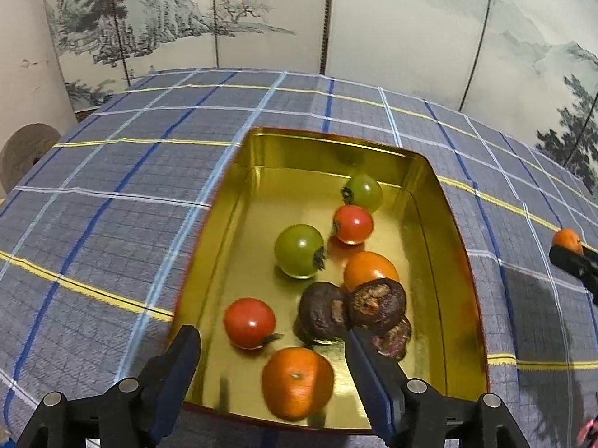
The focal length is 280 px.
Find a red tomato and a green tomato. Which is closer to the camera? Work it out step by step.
Red tomato: at (351, 219), depth ≈ 20.4 cm
Green tomato: at (298, 246), depth ≈ 18.0 cm
Comparison: 18.0 < 20.4
Closer: green tomato
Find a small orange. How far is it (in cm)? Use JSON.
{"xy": [296, 376], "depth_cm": 13.0}
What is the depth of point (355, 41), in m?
0.634
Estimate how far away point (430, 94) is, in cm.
69.8
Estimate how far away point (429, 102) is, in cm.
46.5
